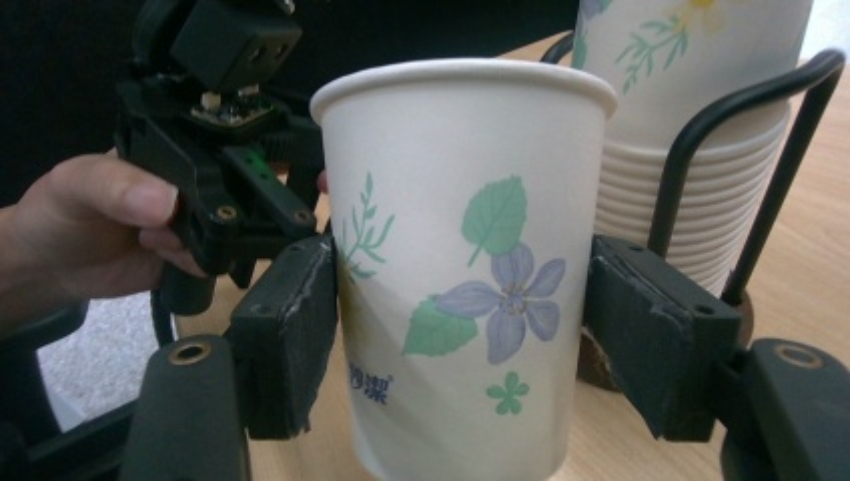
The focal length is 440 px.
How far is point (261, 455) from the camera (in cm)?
19.0
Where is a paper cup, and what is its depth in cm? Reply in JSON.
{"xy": [464, 137], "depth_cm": 7.0}
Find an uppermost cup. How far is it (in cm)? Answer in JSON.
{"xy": [680, 53], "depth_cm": 11.7}
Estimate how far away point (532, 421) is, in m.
0.08
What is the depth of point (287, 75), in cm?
111.2
